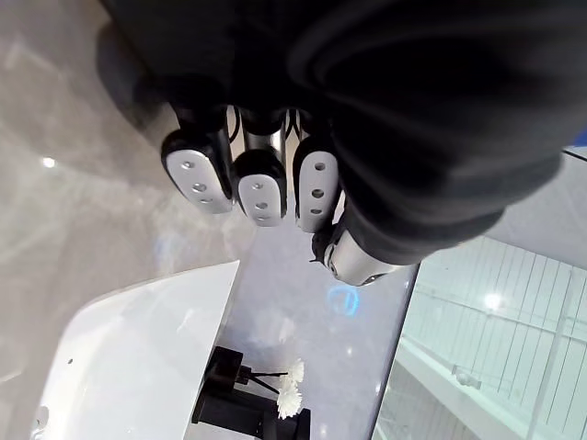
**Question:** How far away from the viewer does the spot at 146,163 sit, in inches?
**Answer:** 4.6 in

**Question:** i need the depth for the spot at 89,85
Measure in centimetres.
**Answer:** 8.2 cm

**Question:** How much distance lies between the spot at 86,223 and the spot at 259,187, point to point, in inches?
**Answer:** 2.5 in

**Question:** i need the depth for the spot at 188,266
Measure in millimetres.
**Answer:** 201 mm

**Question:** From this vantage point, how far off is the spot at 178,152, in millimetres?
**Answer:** 87 mm

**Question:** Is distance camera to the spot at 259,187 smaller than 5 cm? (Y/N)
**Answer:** N

